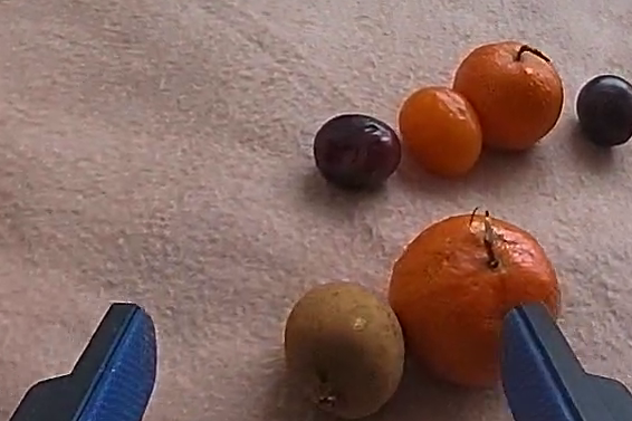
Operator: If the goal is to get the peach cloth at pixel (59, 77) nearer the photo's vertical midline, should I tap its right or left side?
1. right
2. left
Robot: 2
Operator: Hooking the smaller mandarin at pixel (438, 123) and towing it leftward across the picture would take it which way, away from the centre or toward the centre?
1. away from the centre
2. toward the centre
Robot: 2
